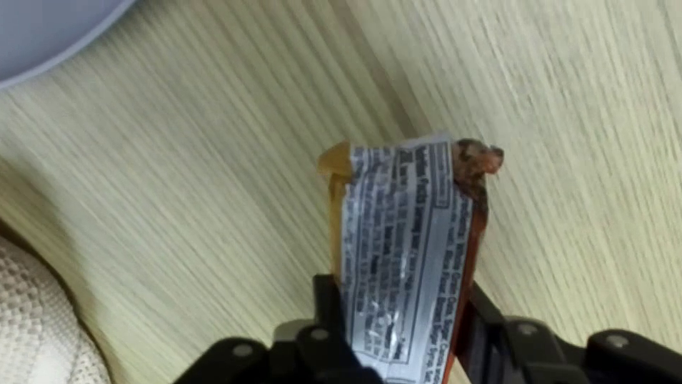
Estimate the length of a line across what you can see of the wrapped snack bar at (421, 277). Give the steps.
Physical span ≈ 3.9 cm
Opposite edges: (331, 270), (472, 281)
Span in the image = √((472 - 331)² + (281 - 270)²) = 141 px
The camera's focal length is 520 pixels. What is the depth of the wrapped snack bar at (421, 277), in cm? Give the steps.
Distance = focal length × physical span / span in the image = 520 × 3.9 / 141 = 14.4 cm
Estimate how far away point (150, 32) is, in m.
0.180
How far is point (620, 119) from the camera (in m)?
0.189
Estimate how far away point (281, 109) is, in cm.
19.2
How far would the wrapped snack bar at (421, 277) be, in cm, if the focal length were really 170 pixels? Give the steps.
Distance = focal length × physical span / span in the image = 170 × 3.9 / 141 = 4.7 cm
